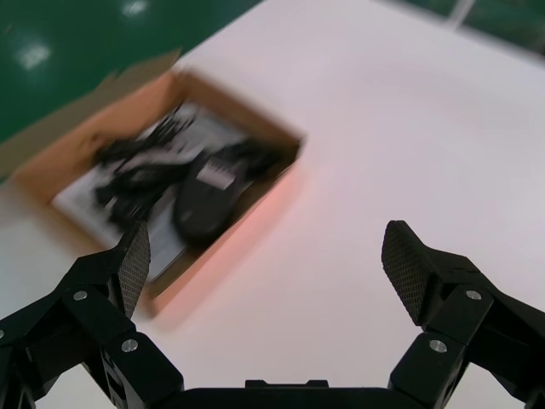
How far does the camera sit from pixel column 354, row 301 (mm)? Roughly is fine. 364 mm
What's the distance from my viewpoint to the open orange cardboard box at column 235, row 103 (mm)? Roughly is fine. If something is missing from the image, reply not visible. 447 mm
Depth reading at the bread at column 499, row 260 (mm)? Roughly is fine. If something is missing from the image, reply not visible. not visible
Depth to the black mouse, please. Give it in mm. Roughly is fine. If something is missing from the image, reply not visible. 375 mm
Depth comparison between pixel column 103, row 331 and pixel column 542, row 303: which is farther? Pixel column 542, row 303
